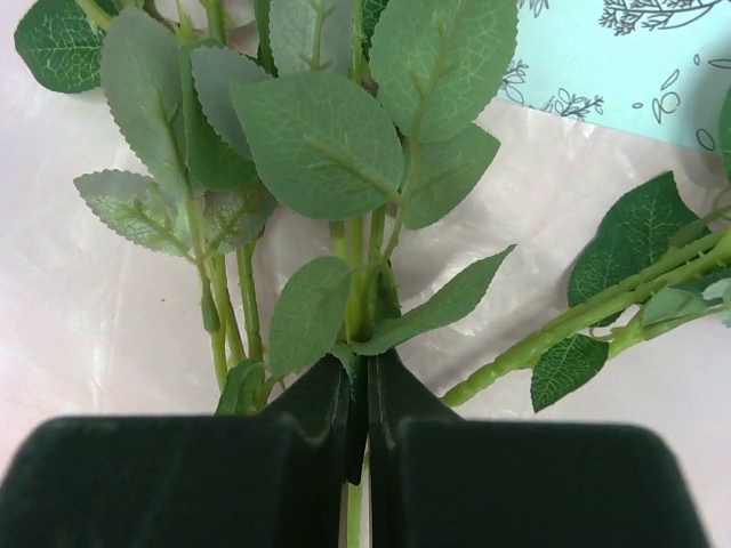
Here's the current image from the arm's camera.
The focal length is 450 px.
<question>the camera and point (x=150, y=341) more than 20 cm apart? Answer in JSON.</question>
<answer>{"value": false}</answer>
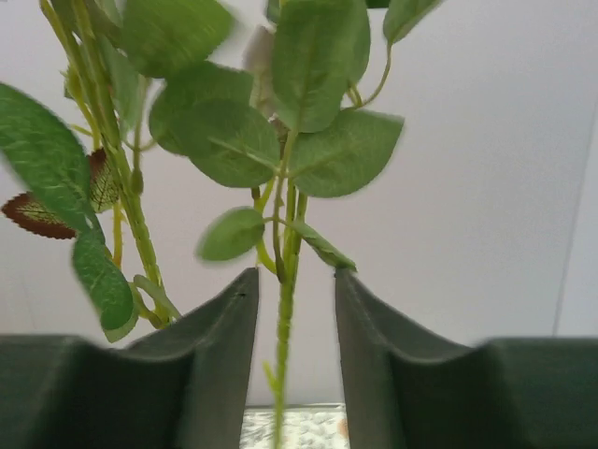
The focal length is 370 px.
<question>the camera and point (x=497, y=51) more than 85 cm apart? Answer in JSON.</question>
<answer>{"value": false}</answer>
